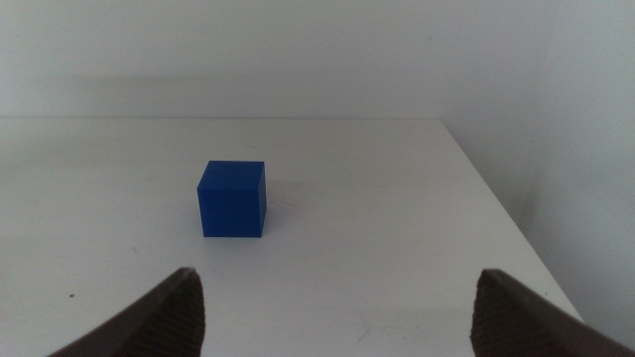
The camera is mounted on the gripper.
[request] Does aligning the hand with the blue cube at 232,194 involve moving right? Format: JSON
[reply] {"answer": false}
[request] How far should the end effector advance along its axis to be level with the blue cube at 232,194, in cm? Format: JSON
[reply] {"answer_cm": 25}
